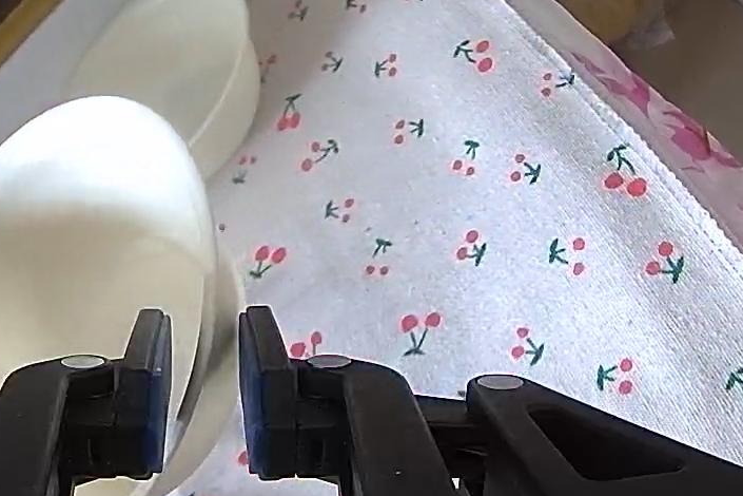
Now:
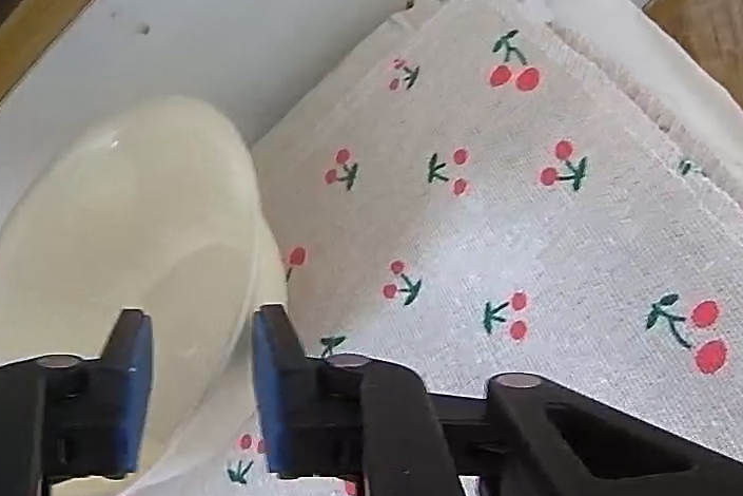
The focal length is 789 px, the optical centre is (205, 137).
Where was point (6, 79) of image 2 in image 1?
out of view
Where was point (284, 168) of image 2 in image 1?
[263, 19]
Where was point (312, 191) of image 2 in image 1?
[281, 28]
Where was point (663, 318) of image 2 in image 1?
[467, 56]
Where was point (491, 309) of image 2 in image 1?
[381, 69]
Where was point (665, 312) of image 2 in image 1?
[468, 54]
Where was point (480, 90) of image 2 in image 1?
out of view
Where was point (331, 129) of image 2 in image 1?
out of view
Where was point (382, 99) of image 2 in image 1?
out of view
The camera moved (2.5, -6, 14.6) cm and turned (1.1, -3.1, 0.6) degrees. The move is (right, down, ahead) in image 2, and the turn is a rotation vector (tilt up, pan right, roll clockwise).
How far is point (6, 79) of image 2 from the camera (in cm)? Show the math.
Same point in image 1: out of view, so can't triangulate
Depth ≈ 23.8 cm
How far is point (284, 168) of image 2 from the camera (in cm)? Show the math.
Same point in image 1: (263, 19)
Lens distortion: small
Corrected for the turn = (263, 19) rotated by (-1.1, 3.1, -0.6) degrees = (305, 33)
Parallax in y = 33 − 168 = -135 px
Pixels from centre = 33 − 137 = -104 px
Depth = (focal length × move down − pixels from centre × move ahead) / parallax = (789 × (-6) − (-104) × 14.6) / (-135) = (-4734 − (-1518.4)) / (-135) = -3215.6 / (-135) = 23.8 cm
